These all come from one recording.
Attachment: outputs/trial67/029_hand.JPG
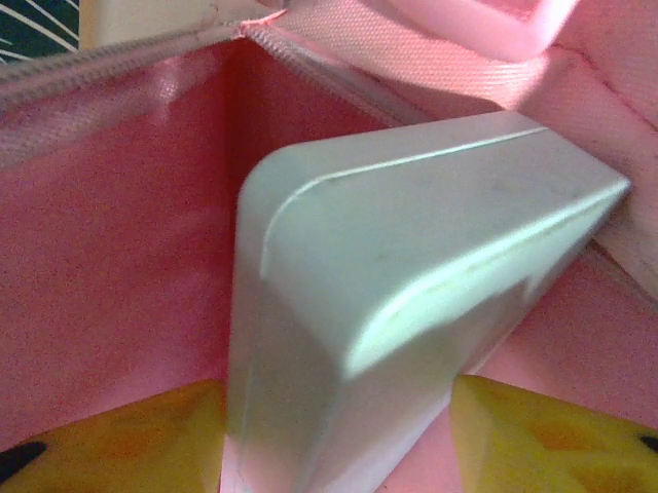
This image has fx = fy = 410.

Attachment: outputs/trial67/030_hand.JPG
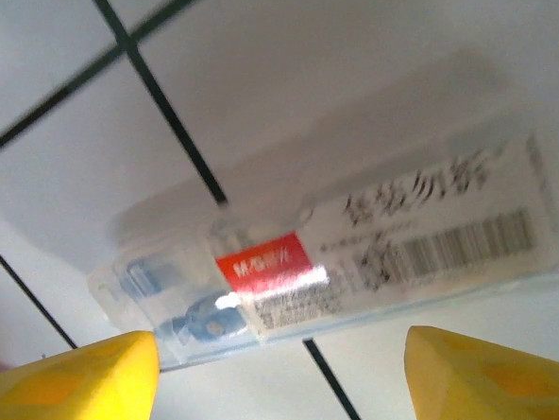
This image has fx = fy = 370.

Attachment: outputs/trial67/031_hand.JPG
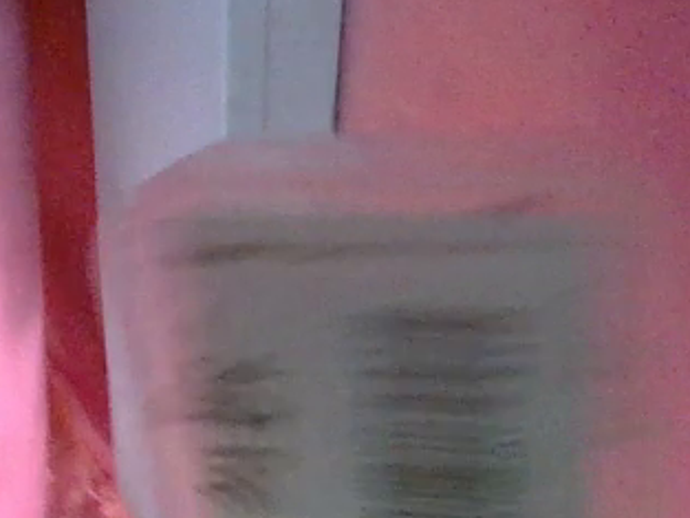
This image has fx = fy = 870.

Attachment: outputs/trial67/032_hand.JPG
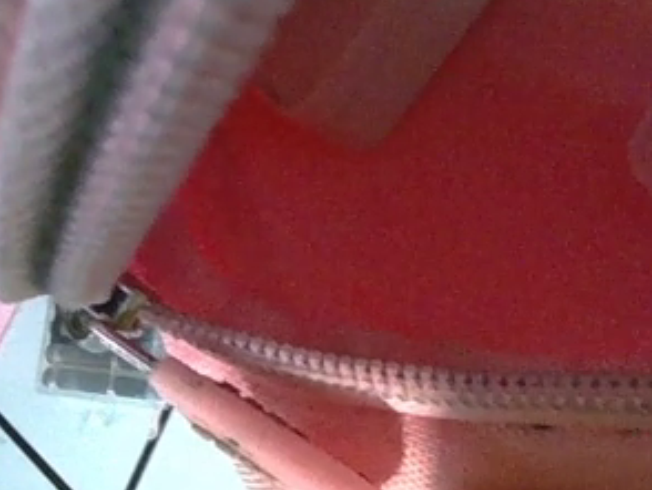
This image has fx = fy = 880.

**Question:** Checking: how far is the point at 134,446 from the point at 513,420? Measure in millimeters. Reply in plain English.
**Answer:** I'd say 208mm.

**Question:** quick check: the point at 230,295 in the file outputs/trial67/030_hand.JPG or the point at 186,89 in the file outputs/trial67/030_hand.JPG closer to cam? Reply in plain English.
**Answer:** the point at 186,89 in the file outputs/trial67/030_hand.JPG

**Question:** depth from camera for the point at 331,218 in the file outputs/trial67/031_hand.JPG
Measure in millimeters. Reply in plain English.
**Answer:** Somewhere near 70mm.

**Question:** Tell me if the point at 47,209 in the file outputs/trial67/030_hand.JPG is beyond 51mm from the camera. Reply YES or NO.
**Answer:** YES

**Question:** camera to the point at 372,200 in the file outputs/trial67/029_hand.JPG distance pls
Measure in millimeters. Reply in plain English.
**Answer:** About 67mm from the camera.

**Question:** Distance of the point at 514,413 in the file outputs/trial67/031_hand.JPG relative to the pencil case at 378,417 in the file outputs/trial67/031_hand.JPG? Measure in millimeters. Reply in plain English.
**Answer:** The distance is about 12mm.

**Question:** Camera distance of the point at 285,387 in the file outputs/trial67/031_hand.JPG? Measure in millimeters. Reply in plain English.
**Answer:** About 74mm from the camera.

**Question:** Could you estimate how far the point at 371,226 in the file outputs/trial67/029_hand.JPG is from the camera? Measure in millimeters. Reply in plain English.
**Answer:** 63mm.

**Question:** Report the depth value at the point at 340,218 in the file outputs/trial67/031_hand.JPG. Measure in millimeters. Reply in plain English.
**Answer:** Its depth is about 70mm.

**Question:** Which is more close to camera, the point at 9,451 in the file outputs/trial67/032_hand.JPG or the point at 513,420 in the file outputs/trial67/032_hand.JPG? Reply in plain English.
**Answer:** Going with the point at 513,420 in the file outputs/trial67/032_hand.JPG.

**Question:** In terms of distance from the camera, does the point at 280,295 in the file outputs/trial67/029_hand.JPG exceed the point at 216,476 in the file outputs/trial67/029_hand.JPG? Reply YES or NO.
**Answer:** NO

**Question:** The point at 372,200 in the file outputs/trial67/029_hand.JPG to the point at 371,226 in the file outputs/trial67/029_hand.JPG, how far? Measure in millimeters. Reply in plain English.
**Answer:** The distance is about 6mm.

